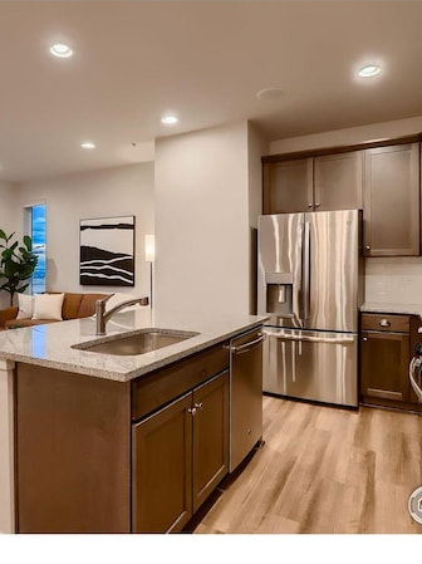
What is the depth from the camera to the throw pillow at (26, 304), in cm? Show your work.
Edge pixels: (25, 293), (24, 319)
Real size across the line of sight ≈ 39.6 cm
Size in pixels = √((25 − 24)² + (319 − 293)²) = 26 px
Focal length ≈ 390 px
Depth = focal length × real size / size in pixels = 390 × 39.6 / 26 = 594.0 cm
